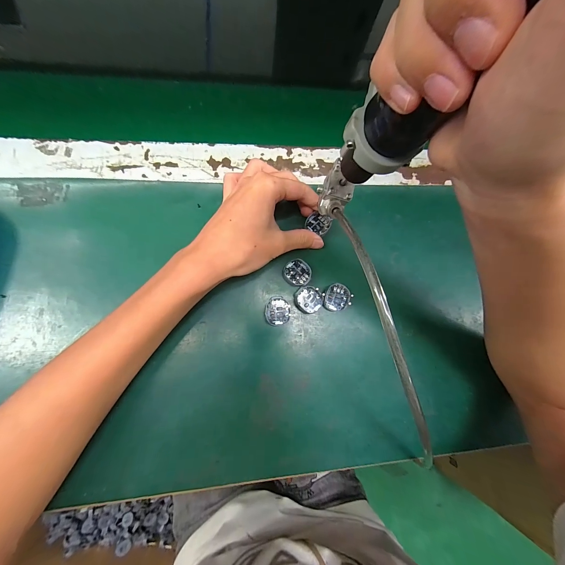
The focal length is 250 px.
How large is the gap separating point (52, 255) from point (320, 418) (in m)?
0.300

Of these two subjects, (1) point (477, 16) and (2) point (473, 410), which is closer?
(1) point (477, 16)

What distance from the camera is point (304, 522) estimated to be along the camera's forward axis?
0.329 meters

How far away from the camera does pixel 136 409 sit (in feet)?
0.736

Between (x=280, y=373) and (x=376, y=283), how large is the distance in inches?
5.69

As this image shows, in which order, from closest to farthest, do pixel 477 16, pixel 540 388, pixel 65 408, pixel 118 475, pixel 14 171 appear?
pixel 477 16
pixel 65 408
pixel 540 388
pixel 118 475
pixel 14 171

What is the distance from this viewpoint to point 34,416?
156 millimetres

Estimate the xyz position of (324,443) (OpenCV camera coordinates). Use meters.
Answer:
(0.040, 0.153, 0.236)

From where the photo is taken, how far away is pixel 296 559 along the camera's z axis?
0.852ft

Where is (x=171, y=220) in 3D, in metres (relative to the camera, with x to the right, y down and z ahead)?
(-0.116, -0.065, 0.257)

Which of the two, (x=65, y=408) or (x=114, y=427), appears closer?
(x=65, y=408)

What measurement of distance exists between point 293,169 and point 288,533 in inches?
17.94

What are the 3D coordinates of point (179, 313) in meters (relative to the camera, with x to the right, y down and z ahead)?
(-0.082, 0.025, 0.195)

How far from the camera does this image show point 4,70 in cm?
28.0

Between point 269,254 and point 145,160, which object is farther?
point 145,160

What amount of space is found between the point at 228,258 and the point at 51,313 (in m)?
0.180

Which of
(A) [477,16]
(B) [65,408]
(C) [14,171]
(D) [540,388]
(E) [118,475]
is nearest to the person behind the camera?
(A) [477,16]

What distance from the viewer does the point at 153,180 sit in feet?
0.854

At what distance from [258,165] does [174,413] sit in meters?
0.251

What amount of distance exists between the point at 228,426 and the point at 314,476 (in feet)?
0.764

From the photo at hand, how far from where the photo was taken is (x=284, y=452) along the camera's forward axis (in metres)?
0.232

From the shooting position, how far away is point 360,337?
0.847 feet

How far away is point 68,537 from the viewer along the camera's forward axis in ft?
1.991
